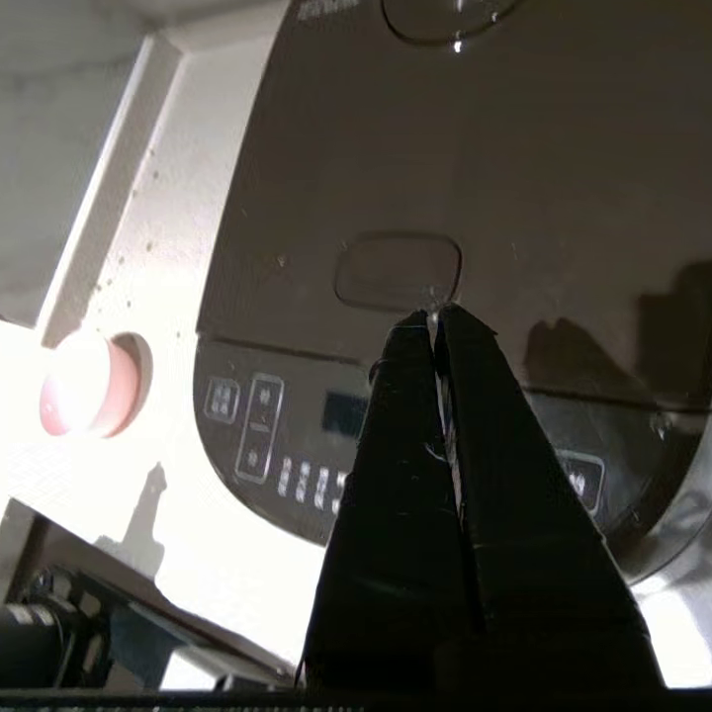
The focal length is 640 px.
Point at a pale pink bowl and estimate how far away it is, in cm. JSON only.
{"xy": [91, 382], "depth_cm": 69.1}
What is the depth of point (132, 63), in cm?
76.4
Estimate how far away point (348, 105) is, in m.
0.285
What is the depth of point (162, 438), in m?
0.613
